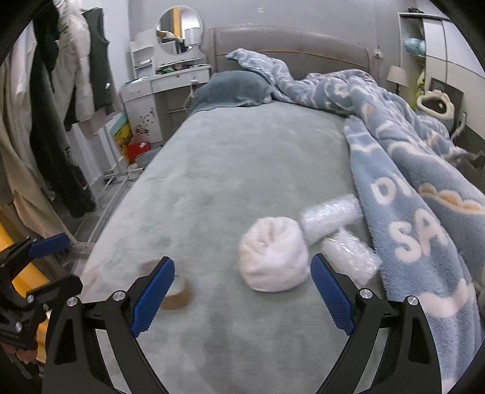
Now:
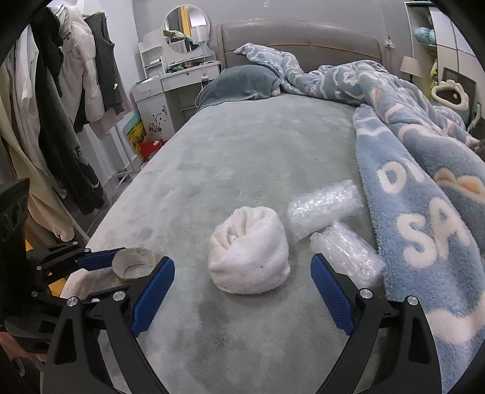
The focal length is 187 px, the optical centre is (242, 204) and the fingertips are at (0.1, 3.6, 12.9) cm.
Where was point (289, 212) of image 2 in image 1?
[303, 221]
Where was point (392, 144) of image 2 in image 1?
[383, 161]
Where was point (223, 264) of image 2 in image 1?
[262, 267]
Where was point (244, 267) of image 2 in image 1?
[280, 269]
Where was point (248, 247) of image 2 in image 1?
[282, 252]
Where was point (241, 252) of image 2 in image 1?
[276, 257]
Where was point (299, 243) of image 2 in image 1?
[311, 246]
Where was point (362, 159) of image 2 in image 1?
[358, 174]
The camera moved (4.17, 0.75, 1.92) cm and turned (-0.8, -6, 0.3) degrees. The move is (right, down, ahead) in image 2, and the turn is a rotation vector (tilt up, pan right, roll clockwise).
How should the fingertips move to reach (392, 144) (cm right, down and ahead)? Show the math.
Same point in image 1: (383, 161)
Lens distortion: noticeable, but triangulation still works here
With the camera's turn undone = (383, 161) rotated by (0.8, 6, -0.3) degrees = (417, 153)
Disparity in x = 417 - 392 = 25 px
Pixels from centre = 417 - 242 = 175 px
Depth = (focal length * move right - pixels from centre * move ahead) / disparity = (187 * 4.17 - 175 * 1.92) / 25 = (779.79 - 336) / 25 = 443.79 / 25 = 17.8 cm
Right of the camera: about 19.9 cm
Down from the camera: about -7.9 cm
Offset = (right, down, depth) - fingertips = (19.9, -7.9, 17.8) - (0.1, 3.6, 12.9) = (19.8, -11.5, 4.9) cm
Between the fingers? no
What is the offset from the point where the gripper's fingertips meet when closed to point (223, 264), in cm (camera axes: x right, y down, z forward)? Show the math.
Same point in image 1: (262, 267)
Lens distortion: small
With the camera's turn undone = (262, 267) rotated by (0.8, 6, -0.3) degrees = (282, 265)
Disparity in x = 282 - 223 = 59 px
Pixels from centre = 282 - 242 = 40 px
Depth = (focal length * move right - pixels from centre * move ahead) / disparity = (187 * 4.17 - 40 * 1.92) / 59 = (779.79 - 76.8) / 59 = 702.99 / 59 = 11.9 cm
Right of the camera: about -1.3 cm
Down from the camera: about 4.0 cm
Offset = (right, down, depth) - fingertips = (-1.3, 4.0, 11.9) - (0.1, 3.6, 12.9) = (-1.4, 0.4, -1.0) cm
Between the fingers? yes
